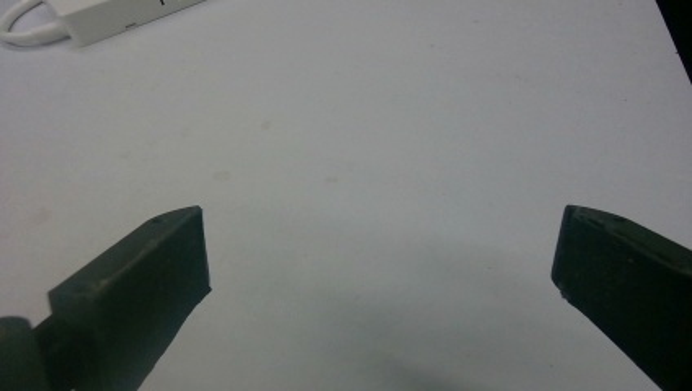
What is the distance between the camera and the point at (554, 83)? A rough figure will do. Write numbers in words. Answer: twenty-three centimetres
The point at (412, 197) vs the point at (655, 33), which is nearer the lens? Answer: the point at (412, 197)
what depth is the point at (281, 245) at
A rough figure will do. Write numbers in words. Answer: seventeen centimetres
whats closer to the camera the point at (593, 111) or the point at (170, 44) Answer: the point at (593, 111)
Guess how far the point at (214, 199) is from the lens. A rough figure will do. Write numbers in words. Answer: eighteen centimetres
